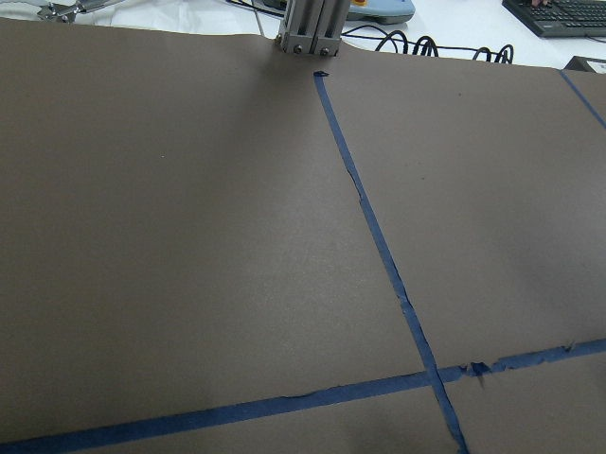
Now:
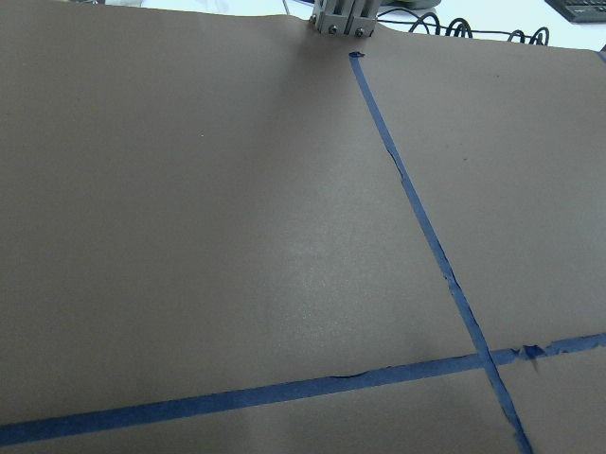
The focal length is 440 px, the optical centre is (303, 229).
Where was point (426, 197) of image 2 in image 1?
[383, 216]
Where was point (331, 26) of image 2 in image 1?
[296, 46]
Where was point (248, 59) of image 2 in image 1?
[213, 78]
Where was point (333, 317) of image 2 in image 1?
[286, 337]
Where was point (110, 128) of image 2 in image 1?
[70, 149]
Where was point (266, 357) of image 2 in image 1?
[217, 378]
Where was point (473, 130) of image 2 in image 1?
[433, 149]
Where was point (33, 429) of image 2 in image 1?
out of view
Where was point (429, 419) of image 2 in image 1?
[375, 437]
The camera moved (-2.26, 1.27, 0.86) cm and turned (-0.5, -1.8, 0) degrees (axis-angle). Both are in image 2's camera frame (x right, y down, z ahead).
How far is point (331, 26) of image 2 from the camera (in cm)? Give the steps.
In image 1: (296, 46)
Lens distortion: small
Without the rotation = (296, 46) rotated by (0.5, 1.8, 0) degrees = (310, 41)
Shift in x = 310 - 331 = -21 px
Pixels from centre = 310 - 303 = 7 px
Depth = (focal length × move right - pixels from centre × move ahead) / shift = (440 × (-2.26) - 7 × 0.86) / (-21) = (-994.4 - 6.02) / (-21) = -1000.42 / (-21) = 47.6 cm
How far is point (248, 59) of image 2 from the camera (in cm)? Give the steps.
In image 1: (213, 78)
Lens distortion: small
Without the rotation = (213, 78) rotated by (0.5, 1.8, 0) degrees = (227, 75)
Shift in x = 227 - 248 = -21 px
Pixels from centre = 227 - 303 = -76 px
Depth = (focal length × move right - pixels from centre × move ahead) / shift = (440 × (-2.26) - (-76) × 0.86) / (-21) = (-994.4 - (-65.36)) / (-21) = -929.04 / (-21) = 44.2 cm
